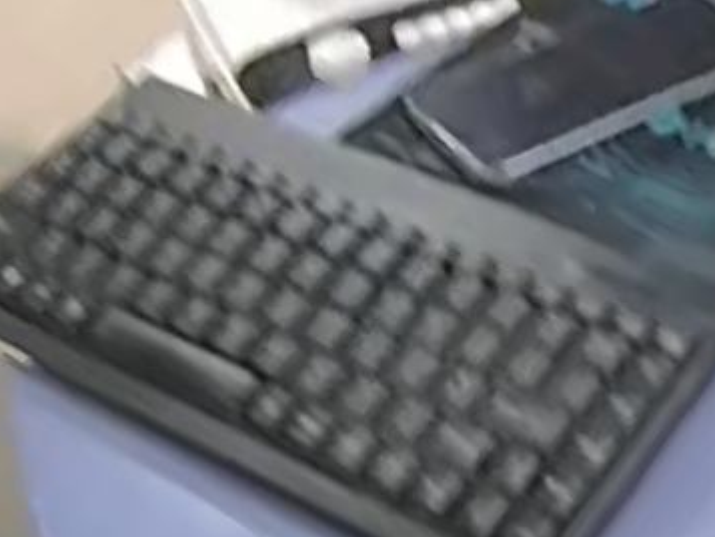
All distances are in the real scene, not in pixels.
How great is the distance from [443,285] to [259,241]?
76mm

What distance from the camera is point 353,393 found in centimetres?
47.1

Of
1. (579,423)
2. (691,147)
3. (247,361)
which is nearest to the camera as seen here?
(579,423)

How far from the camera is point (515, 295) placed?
492 mm

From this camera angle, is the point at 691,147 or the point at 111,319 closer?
the point at 111,319

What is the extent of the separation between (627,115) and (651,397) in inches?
7.10

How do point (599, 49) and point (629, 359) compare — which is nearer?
point (629, 359)

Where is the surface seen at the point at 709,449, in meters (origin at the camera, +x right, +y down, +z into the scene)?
(0.115, 0.059, 0.456)

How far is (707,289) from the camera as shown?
1.640 ft

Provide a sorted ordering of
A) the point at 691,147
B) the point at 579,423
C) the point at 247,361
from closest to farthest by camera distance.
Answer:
1. the point at 579,423
2. the point at 247,361
3. the point at 691,147

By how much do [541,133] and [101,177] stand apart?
7.15 inches

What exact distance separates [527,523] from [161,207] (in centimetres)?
20.8

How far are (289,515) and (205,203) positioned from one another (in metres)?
0.153

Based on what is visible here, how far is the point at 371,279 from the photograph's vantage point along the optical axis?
1.662 ft

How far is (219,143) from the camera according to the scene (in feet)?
1.888

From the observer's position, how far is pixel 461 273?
0.504 metres

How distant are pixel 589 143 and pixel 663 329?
0.137 metres

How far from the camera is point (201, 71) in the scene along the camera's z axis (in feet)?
3.936

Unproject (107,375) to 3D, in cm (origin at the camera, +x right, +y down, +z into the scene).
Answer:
(-8.4, 3.6, 49.0)

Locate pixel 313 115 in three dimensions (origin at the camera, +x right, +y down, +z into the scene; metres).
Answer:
(-0.019, -0.068, 0.627)

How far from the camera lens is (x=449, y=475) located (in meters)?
0.442

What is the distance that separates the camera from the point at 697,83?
1.979 feet

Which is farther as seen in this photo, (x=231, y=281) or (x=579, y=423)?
(x=231, y=281)
